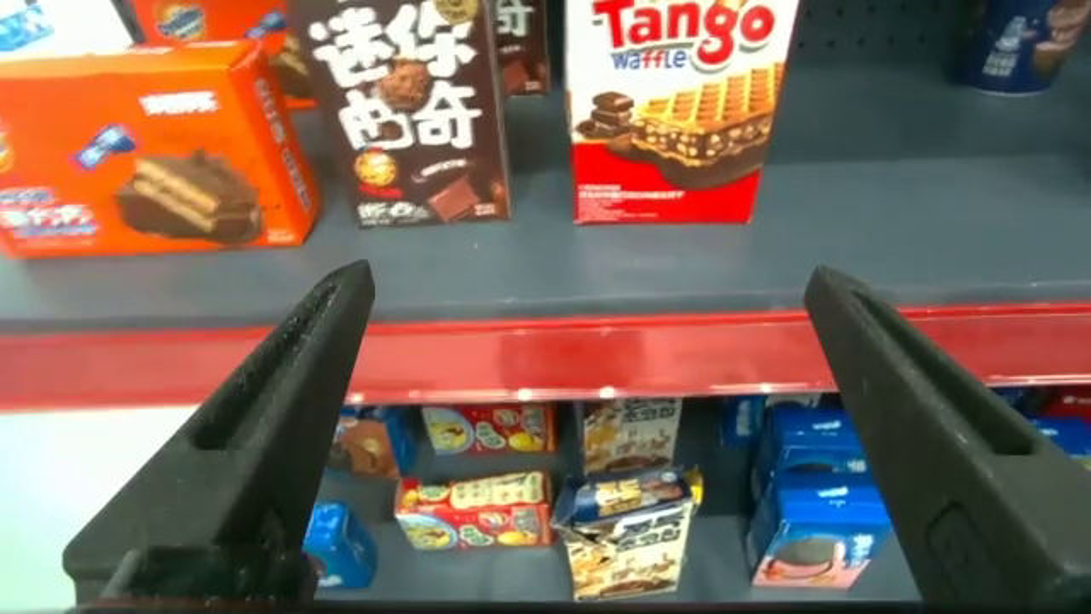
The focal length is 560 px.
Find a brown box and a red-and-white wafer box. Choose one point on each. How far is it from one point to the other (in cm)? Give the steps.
Brown box: pixel (420, 111), depth ≈ 26.7 cm
Red-and-white wafer box: pixel (674, 111), depth ≈ 26.0 cm
Offset in the image plane ≈ 12.1 cm
Depth offset = 26.7 - 26.0 = 0.7 cm
Total distance = √(offset in the image plane² + depth offset²) = √(12.1² + 0.7²) = 12.1 cm
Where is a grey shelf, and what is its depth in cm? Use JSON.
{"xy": [887, 222], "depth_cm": 28.8}
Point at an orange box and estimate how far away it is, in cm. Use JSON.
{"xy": [145, 152], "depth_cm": 26.2}
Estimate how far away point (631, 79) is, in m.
0.251
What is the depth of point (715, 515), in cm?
58.2
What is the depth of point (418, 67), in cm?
25.4
